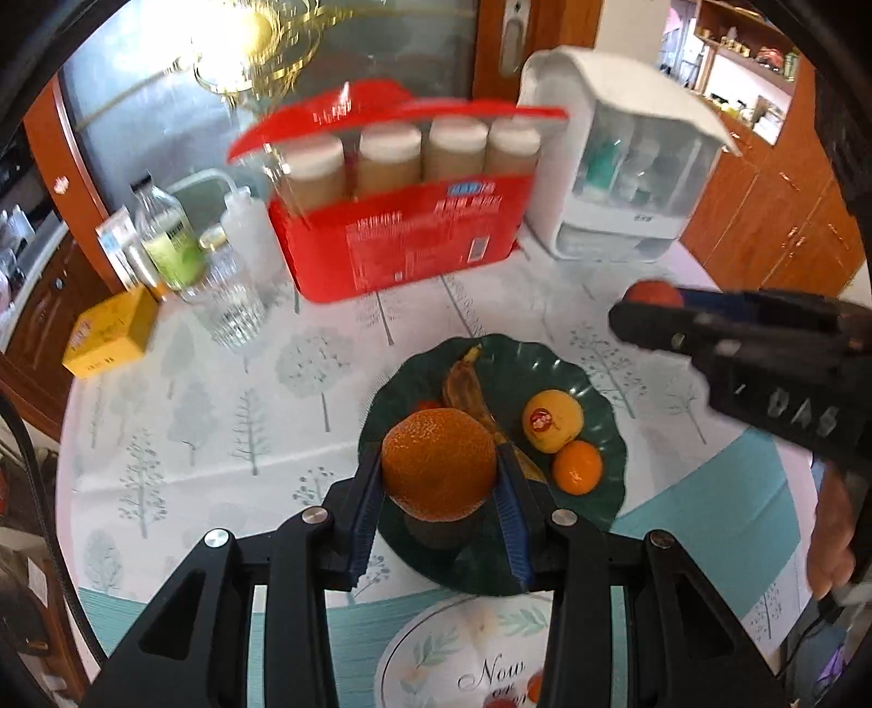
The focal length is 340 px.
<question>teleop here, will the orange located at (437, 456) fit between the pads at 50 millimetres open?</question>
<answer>Yes</answer>
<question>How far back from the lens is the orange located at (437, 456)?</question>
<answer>101 millimetres</answer>
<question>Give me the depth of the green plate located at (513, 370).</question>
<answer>328 millimetres</answer>
